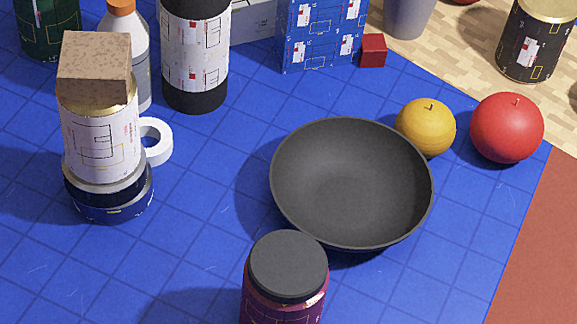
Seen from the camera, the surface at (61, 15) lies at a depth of 1065 mm.
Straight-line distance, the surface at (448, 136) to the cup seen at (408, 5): 188 mm.
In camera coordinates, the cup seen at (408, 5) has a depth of 1135 mm.
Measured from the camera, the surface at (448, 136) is 1041 mm away.
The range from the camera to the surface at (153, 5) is 1194 mm.
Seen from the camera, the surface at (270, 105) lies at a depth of 1109 mm.
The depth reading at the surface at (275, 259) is 843 mm.
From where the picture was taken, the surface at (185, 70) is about 1032 mm away.
